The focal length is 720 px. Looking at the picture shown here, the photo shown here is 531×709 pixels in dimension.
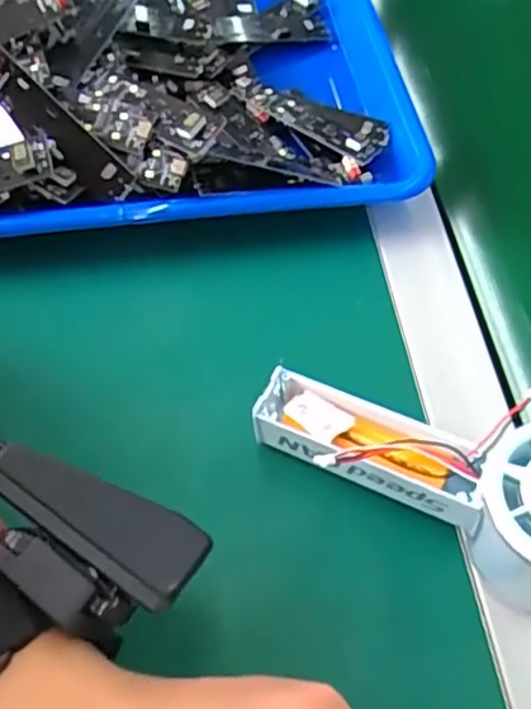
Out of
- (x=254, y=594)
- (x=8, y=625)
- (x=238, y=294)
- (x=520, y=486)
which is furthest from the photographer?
(x=238, y=294)

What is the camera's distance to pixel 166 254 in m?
0.365

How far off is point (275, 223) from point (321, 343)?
2.59 inches

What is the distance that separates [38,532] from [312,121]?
0.272 m

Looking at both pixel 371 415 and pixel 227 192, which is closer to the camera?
pixel 371 415

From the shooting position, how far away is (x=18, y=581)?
0.215 metres

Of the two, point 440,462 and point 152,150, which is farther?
point 152,150

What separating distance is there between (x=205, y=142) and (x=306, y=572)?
0.651 ft

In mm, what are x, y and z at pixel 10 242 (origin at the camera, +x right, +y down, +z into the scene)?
(-121, -53, 347)

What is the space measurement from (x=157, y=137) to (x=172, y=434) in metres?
0.141

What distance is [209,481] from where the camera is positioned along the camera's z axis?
32.2 cm

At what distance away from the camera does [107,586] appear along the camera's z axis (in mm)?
217

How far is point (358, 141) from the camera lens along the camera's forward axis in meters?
0.387

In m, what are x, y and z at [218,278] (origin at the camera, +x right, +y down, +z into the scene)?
(-0.024, -0.039, 0.370)

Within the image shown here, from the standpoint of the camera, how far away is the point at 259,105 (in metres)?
0.404

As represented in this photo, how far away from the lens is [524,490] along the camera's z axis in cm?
26.1

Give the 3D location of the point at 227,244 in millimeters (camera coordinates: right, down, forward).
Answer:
(-19, -57, 369)

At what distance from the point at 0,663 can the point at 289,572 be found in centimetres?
12.5

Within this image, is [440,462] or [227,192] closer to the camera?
[440,462]

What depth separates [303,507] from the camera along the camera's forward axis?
0.309 metres

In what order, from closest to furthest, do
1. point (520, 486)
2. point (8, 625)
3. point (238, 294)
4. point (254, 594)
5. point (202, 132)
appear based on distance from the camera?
point (8, 625), point (520, 486), point (254, 594), point (202, 132), point (238, 294)

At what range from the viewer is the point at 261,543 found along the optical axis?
302mm

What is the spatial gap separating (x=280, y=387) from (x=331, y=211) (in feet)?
0.360
